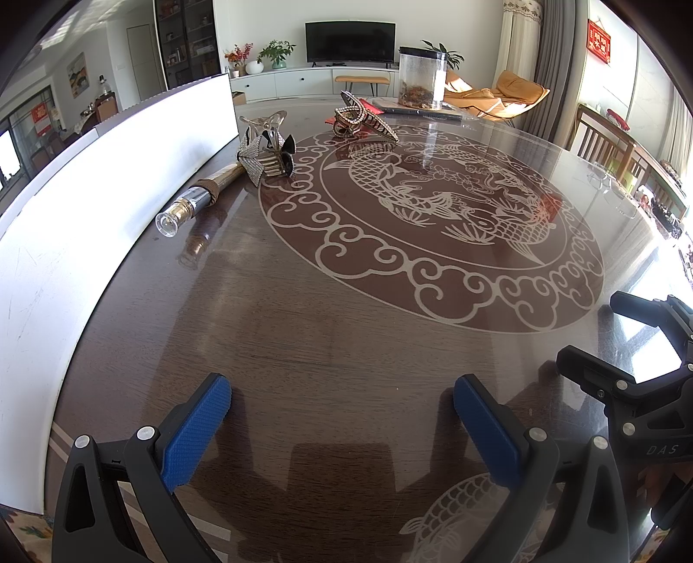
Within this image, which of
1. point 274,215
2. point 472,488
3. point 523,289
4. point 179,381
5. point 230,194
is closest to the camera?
point 472,488

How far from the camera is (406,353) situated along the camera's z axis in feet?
0.404

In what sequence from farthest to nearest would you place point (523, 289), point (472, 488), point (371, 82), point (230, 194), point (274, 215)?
point (371, 82)
point (230, 194)
point (274, 215)
point (523, 289)
point (472, 488)

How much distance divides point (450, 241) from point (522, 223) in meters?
0.091

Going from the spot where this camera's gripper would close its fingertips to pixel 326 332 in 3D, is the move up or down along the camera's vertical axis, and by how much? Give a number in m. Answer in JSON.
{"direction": "up", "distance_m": 0.019}

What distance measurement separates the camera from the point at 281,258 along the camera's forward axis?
0.160 meters

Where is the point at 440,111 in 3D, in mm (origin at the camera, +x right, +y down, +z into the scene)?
(180, -336, 360)

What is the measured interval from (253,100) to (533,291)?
310.1 cm

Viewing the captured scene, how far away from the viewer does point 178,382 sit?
0.113 meters

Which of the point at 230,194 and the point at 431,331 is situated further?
the point at 230,194

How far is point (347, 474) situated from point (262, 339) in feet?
0.247

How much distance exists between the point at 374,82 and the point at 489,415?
2678mm

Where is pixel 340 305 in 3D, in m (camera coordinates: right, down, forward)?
(0.000, 0.003, 0.139)

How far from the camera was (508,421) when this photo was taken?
0.069 m

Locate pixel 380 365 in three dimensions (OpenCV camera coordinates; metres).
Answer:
(0.019, 0.030, 0.120)

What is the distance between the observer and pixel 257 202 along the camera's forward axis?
0.197 metres

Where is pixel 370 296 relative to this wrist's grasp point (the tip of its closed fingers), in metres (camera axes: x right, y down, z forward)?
(0.017, -0.037, 0.012)

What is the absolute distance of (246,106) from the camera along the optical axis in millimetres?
430

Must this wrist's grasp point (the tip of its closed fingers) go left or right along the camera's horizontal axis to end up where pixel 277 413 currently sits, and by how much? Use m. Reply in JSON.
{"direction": "left", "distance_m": 0.027}

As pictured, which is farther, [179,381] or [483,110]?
[483,110]

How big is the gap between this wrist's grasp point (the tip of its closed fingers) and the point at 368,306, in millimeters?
36

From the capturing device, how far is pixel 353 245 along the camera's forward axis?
0.542ft

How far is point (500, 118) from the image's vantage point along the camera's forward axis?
1.328 m

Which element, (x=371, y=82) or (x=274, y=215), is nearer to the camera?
(x=274, y=215)

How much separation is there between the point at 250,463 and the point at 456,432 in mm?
90

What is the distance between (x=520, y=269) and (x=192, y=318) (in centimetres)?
21.3

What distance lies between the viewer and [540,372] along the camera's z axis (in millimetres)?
112
